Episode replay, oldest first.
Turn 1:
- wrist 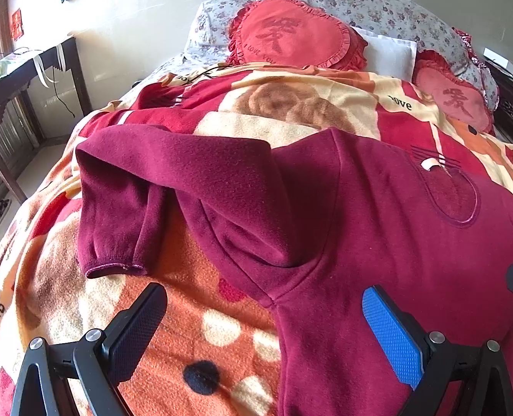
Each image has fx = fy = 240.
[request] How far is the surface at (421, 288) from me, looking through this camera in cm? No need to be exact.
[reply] ~16 cm.
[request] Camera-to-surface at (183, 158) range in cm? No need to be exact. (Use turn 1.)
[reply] ~15 cm.
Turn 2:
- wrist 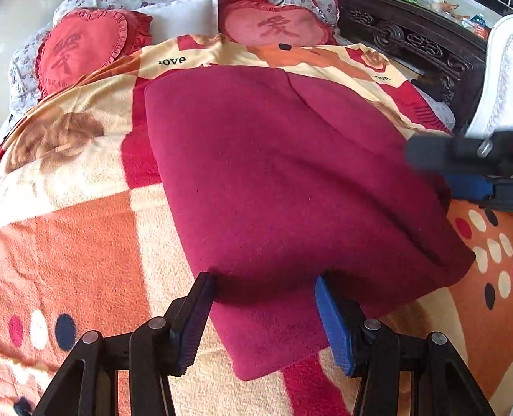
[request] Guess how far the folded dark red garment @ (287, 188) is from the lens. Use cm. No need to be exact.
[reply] ~14 cm.
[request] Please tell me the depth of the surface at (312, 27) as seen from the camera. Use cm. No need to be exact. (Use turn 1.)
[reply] ~50 cm.
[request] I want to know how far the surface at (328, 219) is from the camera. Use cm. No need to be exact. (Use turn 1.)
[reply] ~20 cm.
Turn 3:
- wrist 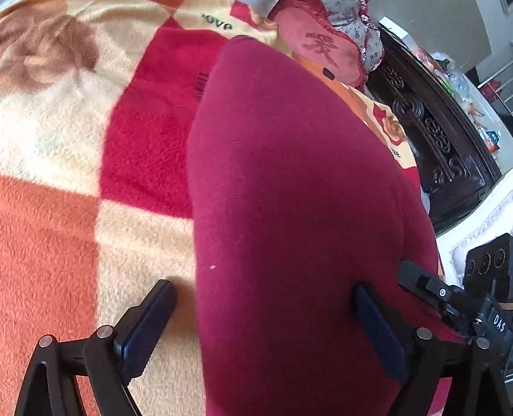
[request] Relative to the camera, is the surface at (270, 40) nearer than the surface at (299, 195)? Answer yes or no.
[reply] No.
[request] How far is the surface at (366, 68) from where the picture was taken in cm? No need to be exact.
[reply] ~81 cm.
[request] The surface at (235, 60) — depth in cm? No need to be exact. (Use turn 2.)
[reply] ~39 cm.
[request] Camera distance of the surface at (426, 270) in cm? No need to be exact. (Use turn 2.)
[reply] ~12 cm.
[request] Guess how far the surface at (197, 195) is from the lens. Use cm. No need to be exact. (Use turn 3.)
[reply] ~11 cm.
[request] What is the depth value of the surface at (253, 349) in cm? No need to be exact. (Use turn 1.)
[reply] ~15 cm.
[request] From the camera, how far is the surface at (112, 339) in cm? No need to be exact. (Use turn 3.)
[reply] ~6 cm.
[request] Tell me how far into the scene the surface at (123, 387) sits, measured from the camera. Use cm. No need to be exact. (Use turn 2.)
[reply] ~11 cm.
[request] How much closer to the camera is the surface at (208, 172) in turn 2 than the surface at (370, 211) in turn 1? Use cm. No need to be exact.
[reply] 5 cm.
